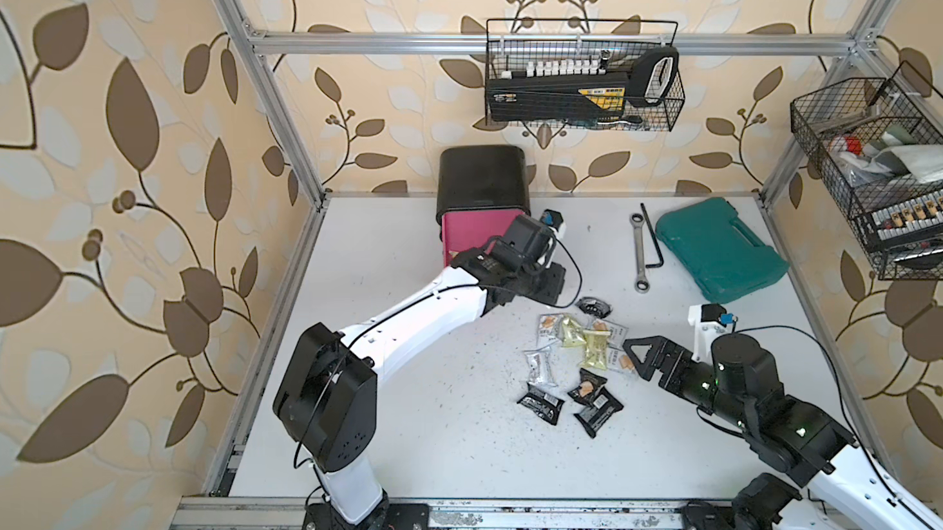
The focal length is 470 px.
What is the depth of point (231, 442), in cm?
89.4
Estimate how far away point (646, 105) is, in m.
0.94
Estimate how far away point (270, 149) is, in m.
1.07
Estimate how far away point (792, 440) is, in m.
0.53
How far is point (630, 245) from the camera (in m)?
1.14
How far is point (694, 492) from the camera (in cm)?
80.1
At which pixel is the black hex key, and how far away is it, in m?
(642, 205), 1.206 m
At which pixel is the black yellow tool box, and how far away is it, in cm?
(602, 88), 82.7 cm
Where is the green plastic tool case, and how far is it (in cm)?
(724, 257), 104.4 cm
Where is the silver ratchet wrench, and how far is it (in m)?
(638, 219), 1.171 m
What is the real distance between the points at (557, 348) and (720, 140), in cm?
63.3
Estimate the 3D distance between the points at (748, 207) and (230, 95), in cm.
119.7
